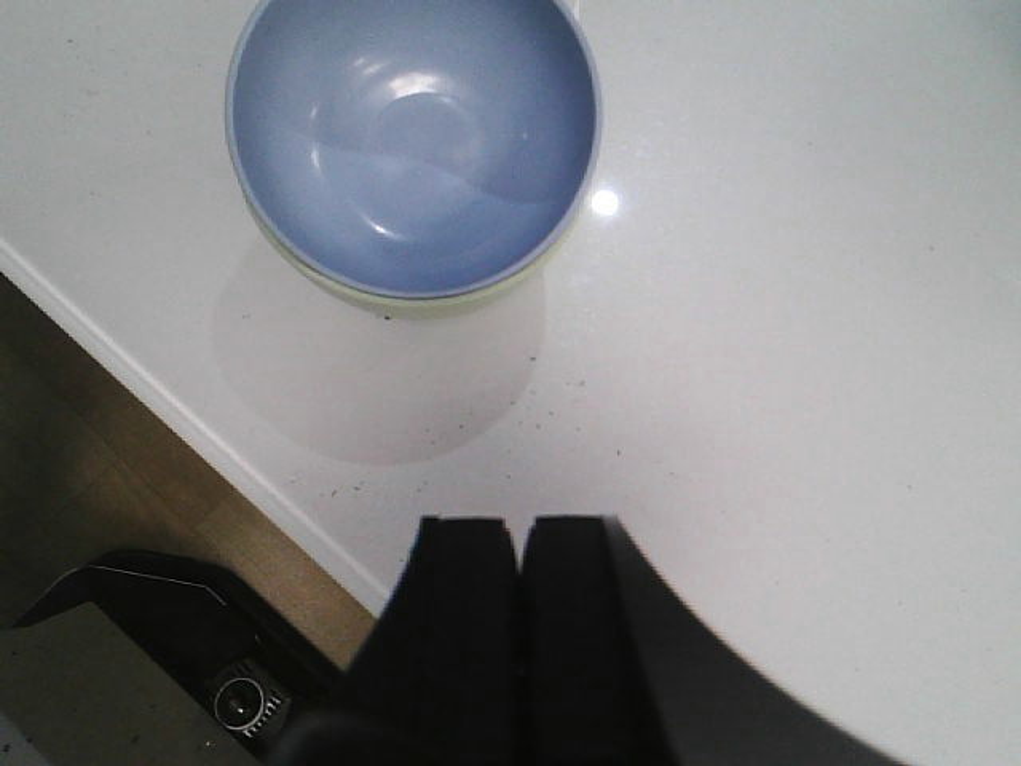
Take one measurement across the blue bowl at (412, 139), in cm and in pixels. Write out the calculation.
Actual span ≈ 13.0 cm
Edge pixels: (230, 150), (594, 150)
Span in pixels = 594 − 230 = 364 px
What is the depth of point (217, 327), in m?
0.331
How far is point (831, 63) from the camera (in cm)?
40.0
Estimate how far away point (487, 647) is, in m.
0.084
